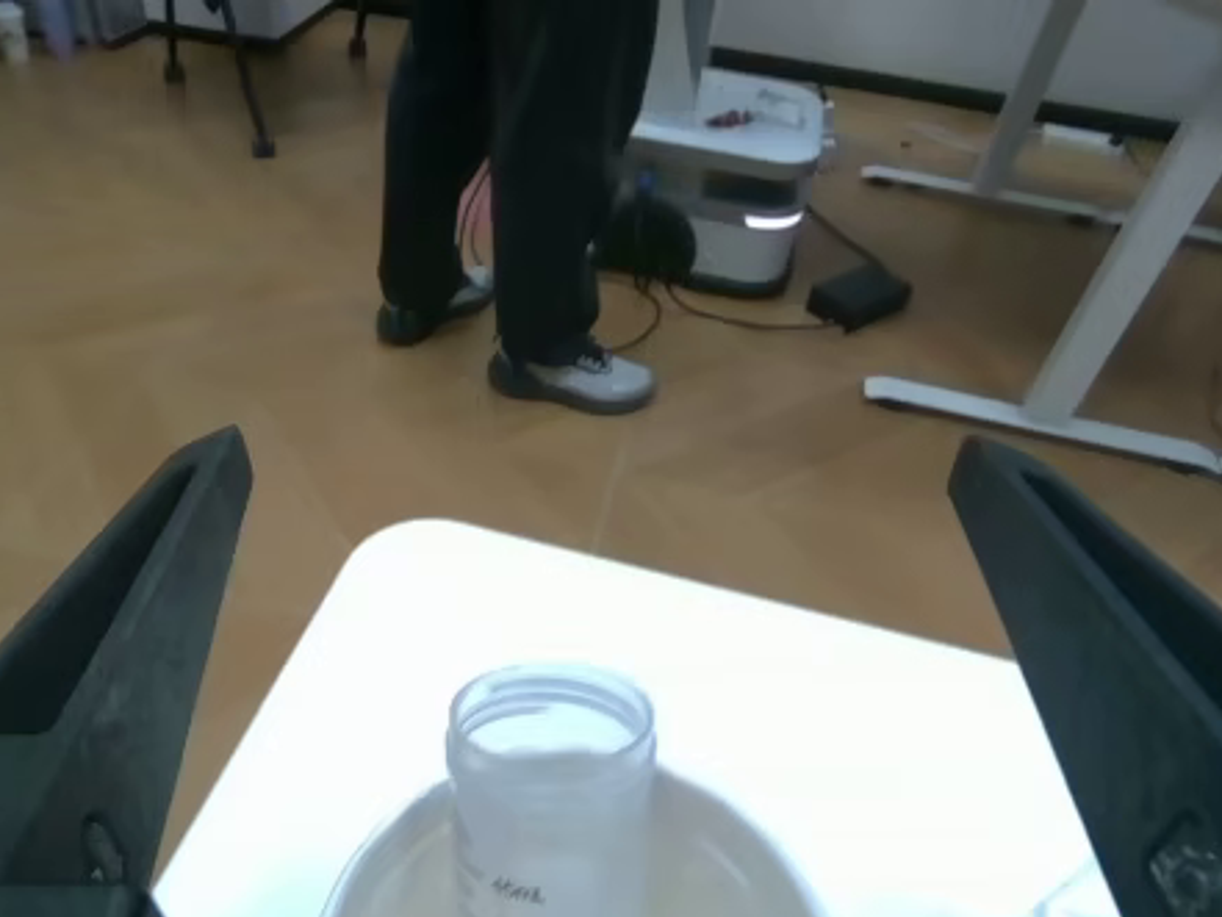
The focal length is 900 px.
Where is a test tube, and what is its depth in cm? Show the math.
Position in the image: (550, 721)
Endpoints: (455, 814), (647, 814)
Size in pixels = 647 − 455 = 192 px
Real size ≈ 3.1 cm
Depth = focal length × real size ÷ size in pixels = 900 × 3.1 ÷ 192 = 14.5 cm
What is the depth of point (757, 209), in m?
1.683
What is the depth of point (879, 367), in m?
1.644
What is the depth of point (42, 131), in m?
2.112
